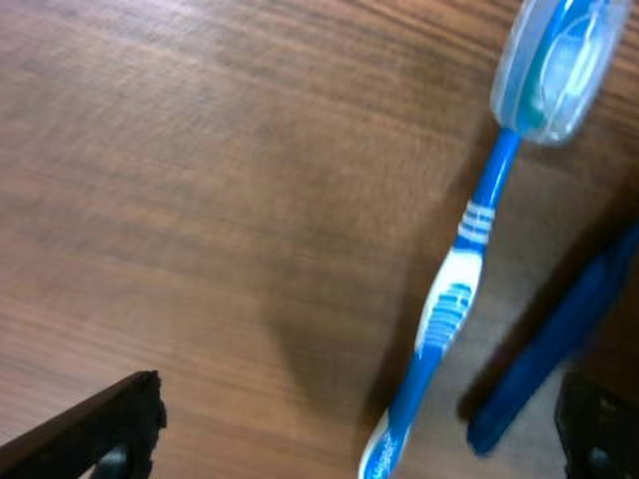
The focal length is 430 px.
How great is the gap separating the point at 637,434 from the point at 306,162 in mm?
101

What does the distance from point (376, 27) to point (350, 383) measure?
12.3 centimetres

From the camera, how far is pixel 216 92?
0.406 feet

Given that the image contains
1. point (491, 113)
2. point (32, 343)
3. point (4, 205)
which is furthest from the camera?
point (32, 343)

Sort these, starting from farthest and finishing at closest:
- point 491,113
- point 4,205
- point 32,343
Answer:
point 32,343
point 4,205
point 491,113

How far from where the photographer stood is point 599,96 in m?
0.113

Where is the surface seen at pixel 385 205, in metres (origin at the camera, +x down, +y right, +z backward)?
(-0.011, 0.021, -0.133)

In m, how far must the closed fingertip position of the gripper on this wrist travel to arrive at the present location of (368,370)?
0.069

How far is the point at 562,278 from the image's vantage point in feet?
0.452

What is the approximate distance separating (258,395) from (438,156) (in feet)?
0.371

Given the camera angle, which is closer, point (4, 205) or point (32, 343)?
point (4, 205)

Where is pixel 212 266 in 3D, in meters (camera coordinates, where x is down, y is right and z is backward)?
(0.009, -0.035, -0.148)

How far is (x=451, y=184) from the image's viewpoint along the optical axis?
12.8cm

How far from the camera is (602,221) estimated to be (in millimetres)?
128

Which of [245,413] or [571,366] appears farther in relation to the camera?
[245,413]

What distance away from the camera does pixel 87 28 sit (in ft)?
0.395

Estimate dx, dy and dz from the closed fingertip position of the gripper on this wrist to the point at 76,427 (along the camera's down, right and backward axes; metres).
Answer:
(-0.004, -0.047, 0.023)

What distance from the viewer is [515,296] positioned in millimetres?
142

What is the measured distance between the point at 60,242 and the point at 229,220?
2.26 inches

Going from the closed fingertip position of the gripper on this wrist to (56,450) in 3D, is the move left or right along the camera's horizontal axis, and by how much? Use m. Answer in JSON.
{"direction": "left", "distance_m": 0.047}

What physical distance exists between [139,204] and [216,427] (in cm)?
9.7

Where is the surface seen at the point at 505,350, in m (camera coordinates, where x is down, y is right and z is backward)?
(0.041, 0.068, -0.152)

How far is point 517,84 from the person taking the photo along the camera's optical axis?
0.096 meters

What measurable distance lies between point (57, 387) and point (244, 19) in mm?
154

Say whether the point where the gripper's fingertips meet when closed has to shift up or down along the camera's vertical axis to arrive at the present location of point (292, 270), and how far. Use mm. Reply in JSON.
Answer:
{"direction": "up", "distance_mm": 24}

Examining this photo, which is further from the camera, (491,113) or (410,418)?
(410,418)

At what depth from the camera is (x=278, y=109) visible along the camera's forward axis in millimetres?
124
